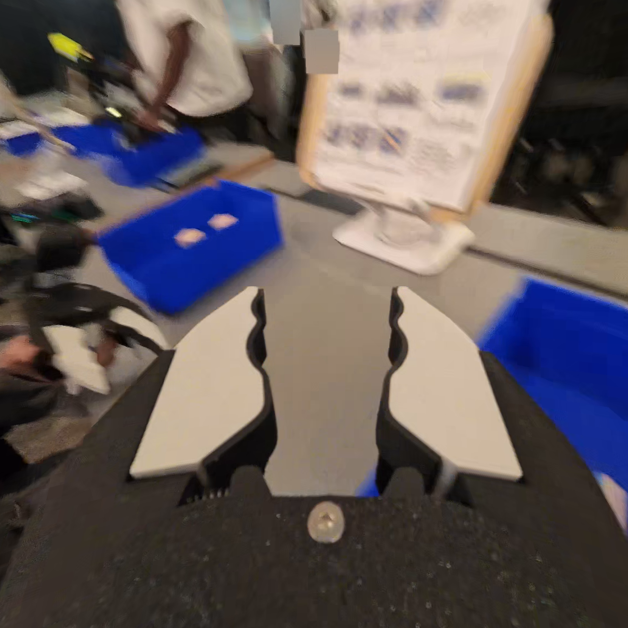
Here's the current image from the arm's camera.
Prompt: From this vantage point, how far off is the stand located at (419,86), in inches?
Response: Somewhere near 15.2 inches.

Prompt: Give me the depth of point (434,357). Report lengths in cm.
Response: Point (434,357) sits about 8.6 centimetres away.

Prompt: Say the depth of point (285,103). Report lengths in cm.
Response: Approximately 180.6 centimetres.

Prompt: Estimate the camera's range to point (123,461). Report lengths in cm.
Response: Estimated at 6.4 centimetres.

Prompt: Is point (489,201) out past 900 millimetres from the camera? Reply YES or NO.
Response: YES.

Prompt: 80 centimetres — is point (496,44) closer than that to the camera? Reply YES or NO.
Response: YES.

